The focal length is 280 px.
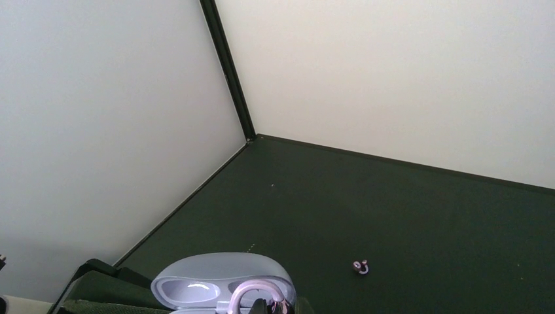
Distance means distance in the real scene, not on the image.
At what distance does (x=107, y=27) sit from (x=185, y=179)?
1.387 ft

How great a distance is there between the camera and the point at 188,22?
29.20 inches

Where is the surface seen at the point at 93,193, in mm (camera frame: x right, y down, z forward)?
(-403, 79, 626)

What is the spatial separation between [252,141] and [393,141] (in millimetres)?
451

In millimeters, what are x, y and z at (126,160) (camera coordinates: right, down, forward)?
(-353, 6, 674)

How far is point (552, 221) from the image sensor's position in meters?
0.50

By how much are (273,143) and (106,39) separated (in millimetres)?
519

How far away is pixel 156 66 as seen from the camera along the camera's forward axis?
69.3 cm

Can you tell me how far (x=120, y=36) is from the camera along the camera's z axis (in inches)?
24.14

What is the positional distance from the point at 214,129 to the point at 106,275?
748 mm

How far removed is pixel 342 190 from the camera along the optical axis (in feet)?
2.22

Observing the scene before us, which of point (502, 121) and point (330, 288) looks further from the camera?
point (502, 121)

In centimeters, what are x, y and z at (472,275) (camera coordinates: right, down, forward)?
(32.4, 19.3, 45.8)

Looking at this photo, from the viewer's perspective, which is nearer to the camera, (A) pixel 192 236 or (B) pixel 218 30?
(A) pixel 192 236

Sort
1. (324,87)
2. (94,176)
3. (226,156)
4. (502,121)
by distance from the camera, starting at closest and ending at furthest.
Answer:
(502,121) < (94,176) < (324,87) < (226,156)

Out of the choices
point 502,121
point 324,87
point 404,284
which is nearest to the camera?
point 404,284

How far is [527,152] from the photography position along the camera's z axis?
0.54 metres

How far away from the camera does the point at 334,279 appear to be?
50.6 centimetres

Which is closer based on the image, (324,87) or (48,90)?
(48,90)

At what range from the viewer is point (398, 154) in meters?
0.71

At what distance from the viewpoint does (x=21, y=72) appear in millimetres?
495

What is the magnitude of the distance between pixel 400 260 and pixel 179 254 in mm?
459

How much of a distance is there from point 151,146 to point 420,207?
0.65m
